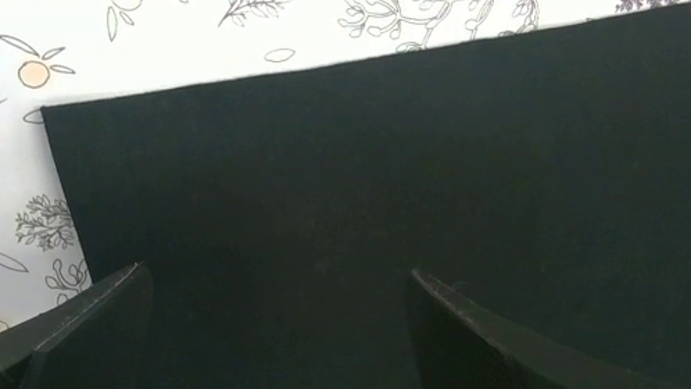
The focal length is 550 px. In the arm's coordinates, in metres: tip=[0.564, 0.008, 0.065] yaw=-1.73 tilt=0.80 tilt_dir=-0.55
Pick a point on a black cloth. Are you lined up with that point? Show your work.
Black cloth: pixel (546, 170)
Going straight down, the gripper lands at: (226, 248)
Offset right in the image ≈ 0.143 m
Offset up in the image ≈ 0.025 m
Image right, in the arm's axes = (cos(yaw), sin(yaw)) = (cos(-1.73), sin(-1.73)) = (-0.159, -0.987)
Image up, in the arm's axes = (-sin(yaw), cos(yaw)) = (0.987, -0.159)
Move = offset right × image right + offset up × image up = 0.143 × (-0.159, -0.987) + 0.025 × (0.987, -0.159) = (0.002, -0.145) m
Goal = tip + move = (0.564, 0.008) + (0.002, -0.145) = (0.566, -0.137) m
Length of the move = √(0.002² + (-0.145)²) = 0.145 m
Lined up (within 0.02 m)? 0.145 ≥ 0.02, so no
